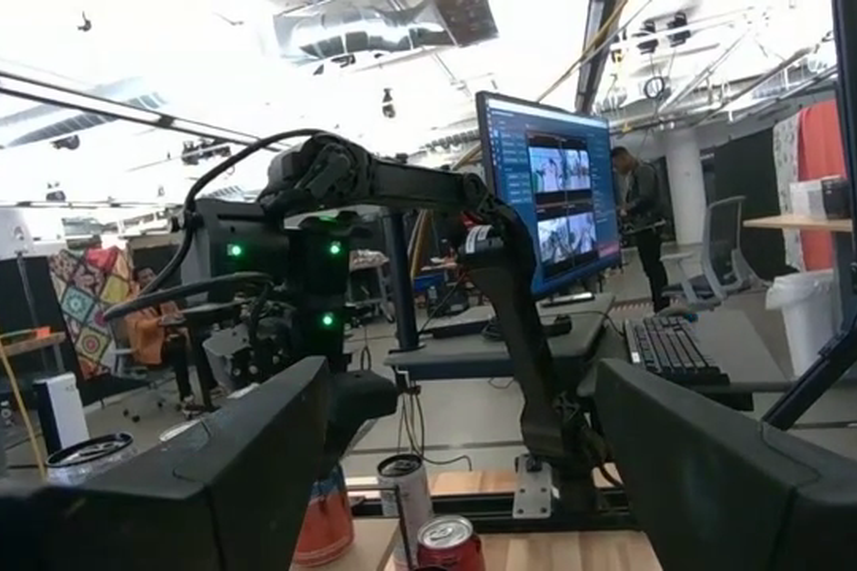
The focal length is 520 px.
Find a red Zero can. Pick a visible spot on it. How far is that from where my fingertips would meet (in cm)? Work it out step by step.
Where the fingertips would meet: pixel (464, 380), depth ≈ 11.0 cm
Red Zero can: pixel (438, 546), depth ≈ 47.9 cm
Forward = object depth − fingertip depth = 47.9 − 11.0 = 36.9 cm
Right of the fingertips ≈ 1.0 cm
Down from the fingertips ≈ 22.1 cm
Distance = √(forward² + right² + down²) = √(36.9² + 1.0² + 22.1²) = 43.0 cm
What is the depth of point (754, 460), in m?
0.06
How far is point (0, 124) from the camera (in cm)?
449.5
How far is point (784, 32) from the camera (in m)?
4.40
